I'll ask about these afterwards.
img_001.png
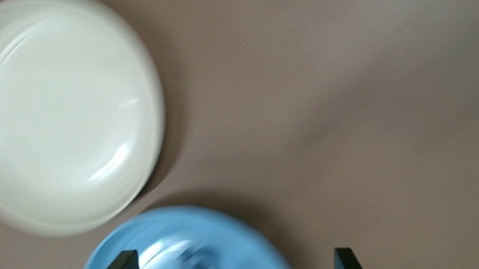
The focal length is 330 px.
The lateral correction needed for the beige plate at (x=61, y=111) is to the left.
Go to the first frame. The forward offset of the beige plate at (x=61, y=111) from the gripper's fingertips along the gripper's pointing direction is 156 millimeters.
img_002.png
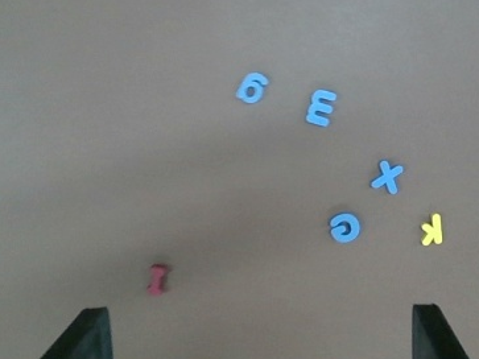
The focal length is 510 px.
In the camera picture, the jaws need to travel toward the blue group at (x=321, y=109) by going up.
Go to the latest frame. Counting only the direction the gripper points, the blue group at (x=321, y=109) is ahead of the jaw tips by 386 millimeters.
